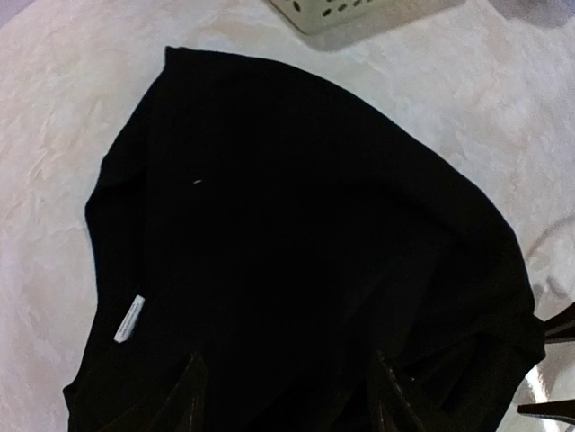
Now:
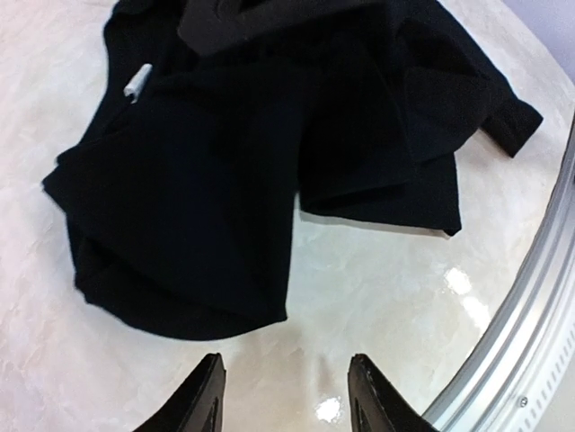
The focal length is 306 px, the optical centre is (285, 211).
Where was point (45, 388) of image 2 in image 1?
out of view
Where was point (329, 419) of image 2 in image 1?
out of view
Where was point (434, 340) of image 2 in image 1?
out of view
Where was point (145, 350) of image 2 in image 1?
out of view
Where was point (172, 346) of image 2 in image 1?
out of view
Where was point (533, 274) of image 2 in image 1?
out of view
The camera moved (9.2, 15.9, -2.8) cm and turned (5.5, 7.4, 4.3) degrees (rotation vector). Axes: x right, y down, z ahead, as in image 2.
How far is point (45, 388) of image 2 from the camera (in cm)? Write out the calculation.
Match in image 1: out of view, so can't triangulate
Depth by eye: about 12.9 cm
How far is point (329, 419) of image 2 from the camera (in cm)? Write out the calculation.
Match in image 1: out of view, so can't triangulate
Depth by eye: about 15.7 cm
